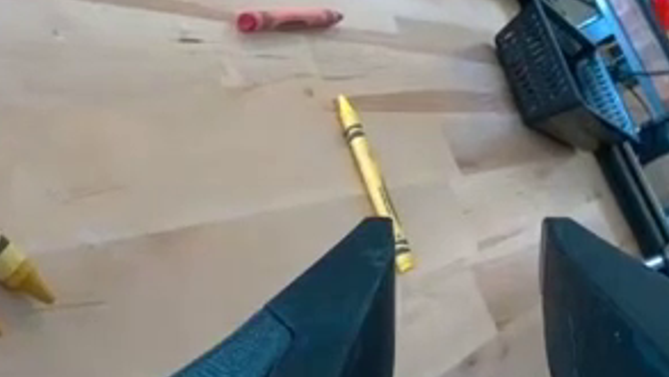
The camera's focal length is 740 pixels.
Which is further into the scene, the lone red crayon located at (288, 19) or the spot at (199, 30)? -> lone red crayon located at (288, 19)
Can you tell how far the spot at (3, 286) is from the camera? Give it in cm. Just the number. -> 20.5
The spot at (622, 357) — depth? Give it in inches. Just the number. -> 2.9
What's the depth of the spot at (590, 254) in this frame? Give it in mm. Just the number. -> 88
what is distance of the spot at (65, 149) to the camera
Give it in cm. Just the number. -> 23.7
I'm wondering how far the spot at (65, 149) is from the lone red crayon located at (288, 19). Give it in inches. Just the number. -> 6.3
